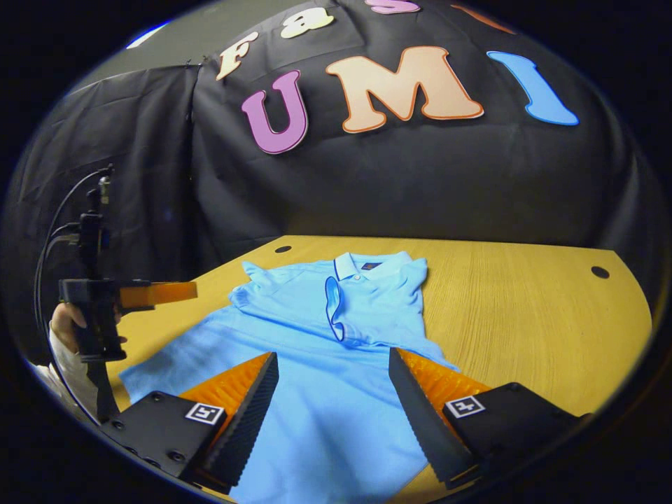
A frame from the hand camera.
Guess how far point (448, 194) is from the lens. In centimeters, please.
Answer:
48.3 centimeters or so.
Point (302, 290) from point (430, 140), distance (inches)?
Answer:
Best guess: 19.0 inches.
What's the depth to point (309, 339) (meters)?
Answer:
It's about 0.274 meters away.
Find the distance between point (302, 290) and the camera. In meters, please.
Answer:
Depth: 0.407 meters.
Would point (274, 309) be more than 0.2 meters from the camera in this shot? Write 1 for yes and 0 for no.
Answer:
1
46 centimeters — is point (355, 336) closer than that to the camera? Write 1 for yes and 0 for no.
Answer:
1
